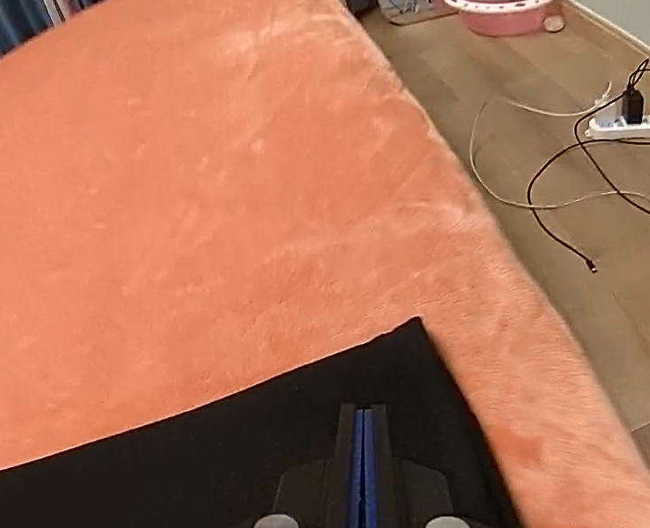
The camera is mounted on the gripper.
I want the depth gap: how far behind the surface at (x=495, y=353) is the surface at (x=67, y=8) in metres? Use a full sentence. The surface at (x=67, y=8) is farther from the camera than the surface at (x=495, y=353) by 1.222 meters.
